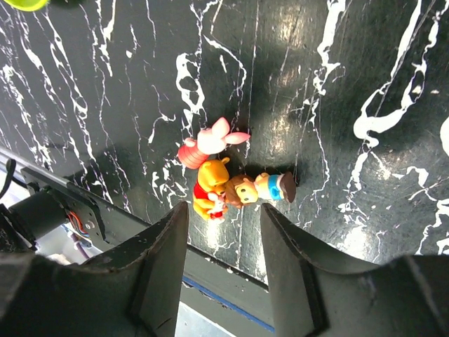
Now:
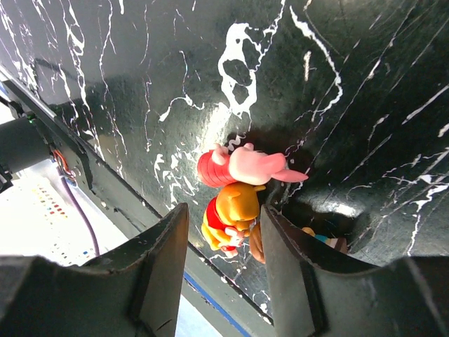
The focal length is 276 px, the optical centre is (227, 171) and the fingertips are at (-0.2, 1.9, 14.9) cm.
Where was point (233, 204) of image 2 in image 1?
[208, 172]
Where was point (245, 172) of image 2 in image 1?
[208, 144]
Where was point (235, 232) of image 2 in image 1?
[216, 196]
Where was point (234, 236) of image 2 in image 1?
[216, 200]
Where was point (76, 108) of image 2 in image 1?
[85, 165]
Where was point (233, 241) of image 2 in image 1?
[217, 205]
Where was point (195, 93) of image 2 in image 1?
[167, 110]
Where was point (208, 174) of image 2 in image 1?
[186, 157]
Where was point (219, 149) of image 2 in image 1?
[190, 138]
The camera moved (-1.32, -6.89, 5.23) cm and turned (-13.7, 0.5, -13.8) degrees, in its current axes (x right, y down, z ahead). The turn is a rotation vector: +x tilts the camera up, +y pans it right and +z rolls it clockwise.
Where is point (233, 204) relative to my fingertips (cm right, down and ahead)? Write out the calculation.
Match in image 1: (208, 172)
Lens distortion: small
Without the rotation = (208, 172) rotated by (13.7, -0.5, 13.8) degrees = (213, 100)
Shift in y = 100 - 204 = -104 px
Pixels from centre = 100 - 171 = -71 px
Depth = (focal length * move down - pixels from centre * move ahead) / shift = (276 * (-6.89) - (-71) * 5.23) / (-104) = (-1901.64 - (-371.33)) / (-104) = -1530.31 / (-104) = 14.7 cm
Right of the camera = (x - centre x) * depth / focal length = (233 - 227) * 14.7 / 276 = 0.3 cm
Down from the camera = (y - centre y) * depth / focal length = (204 - 171) * 14.7 / 276 = 1.8 cm
Offset = (right, down, depth) - fingertips = (0.3, 1.8, 14.7) - (-0.2, 1.9, 14.9) = (0.5, -0.1, -0.2) cm
If I closed now, would that point be between the fingertips? yes
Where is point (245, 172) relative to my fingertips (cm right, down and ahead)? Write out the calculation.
Match in image 1: (208, 144)
Lens distortion: small
Without the rotation = (208, 144) rotated by (13.7, -0.5, 13.8) degrees = (220, 71)
Shift in y = 71 - 172 = -101 px
Pixels from centre = 71 - 171 = -100 px
Depth = (focal length * move down - pixels from centre * move ahead) / shift = (276 * (-6.89) - (-100) * 5.23) / (-101) = (-1901.64 - (-523)) / (-101) = -1378.64 / (-101) = 13.6 cm
Right of the camera = (x - centre x) * depth / focal length = (245 - 227) * 13.6 / 276 = 0.9 cm
Down from the camera = (y - centre y) * depth / focal length = (172 - 171) * 13.6 / 276 = 0.0 cm
Offset = (right, down, depth) - fingertips = (0.9, 0.0, 13.6) - (-0.2, 1.9, 14.9) = (1.1, -1.9, -1.3) cm
If I closed now, would that point be between the fingertips? no
